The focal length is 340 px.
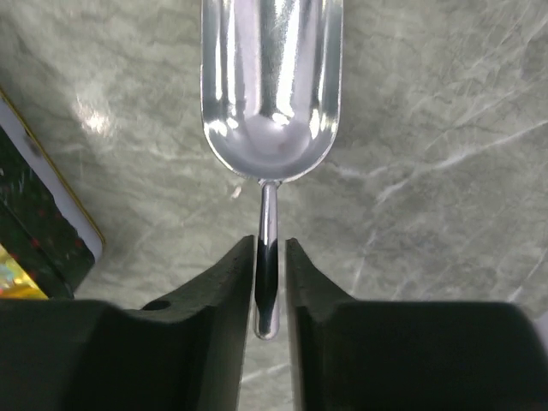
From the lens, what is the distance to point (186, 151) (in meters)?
0.18

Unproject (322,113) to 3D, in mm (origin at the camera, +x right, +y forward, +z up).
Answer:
(17, 134, 36)

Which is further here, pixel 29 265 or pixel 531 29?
pixel 531 29

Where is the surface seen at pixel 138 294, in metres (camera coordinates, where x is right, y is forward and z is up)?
(-0.091, 0.213, -0.057)

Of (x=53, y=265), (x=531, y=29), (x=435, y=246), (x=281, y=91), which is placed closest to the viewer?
(x=281, y=91)

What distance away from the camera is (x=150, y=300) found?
0.22 metres

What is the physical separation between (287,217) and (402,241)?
0.08m

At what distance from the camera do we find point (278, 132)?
0.13 metres

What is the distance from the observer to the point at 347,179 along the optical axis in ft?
0.65

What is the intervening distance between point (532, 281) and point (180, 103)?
271 millimetres

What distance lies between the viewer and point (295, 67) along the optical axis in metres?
0.13

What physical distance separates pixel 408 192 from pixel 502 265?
0.10 m

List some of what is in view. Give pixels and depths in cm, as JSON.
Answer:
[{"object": "metal scoop", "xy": [272, 86], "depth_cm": 12.9}]

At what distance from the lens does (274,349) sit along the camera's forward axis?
245 mm

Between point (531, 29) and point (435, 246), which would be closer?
point (531, 29)

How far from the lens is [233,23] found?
127 millimetres

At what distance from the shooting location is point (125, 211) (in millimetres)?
190

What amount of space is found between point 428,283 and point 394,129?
11.6 centimetres
